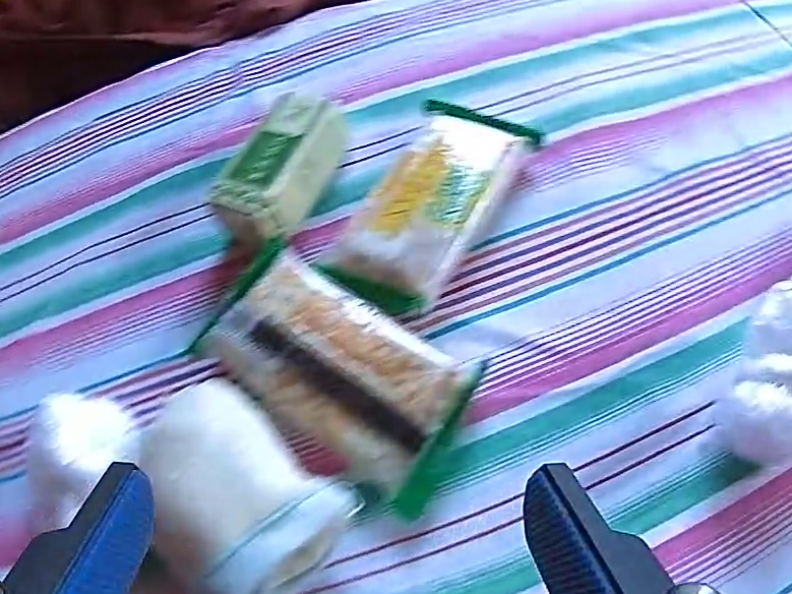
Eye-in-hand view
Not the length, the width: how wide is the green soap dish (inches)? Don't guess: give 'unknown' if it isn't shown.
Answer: unknown
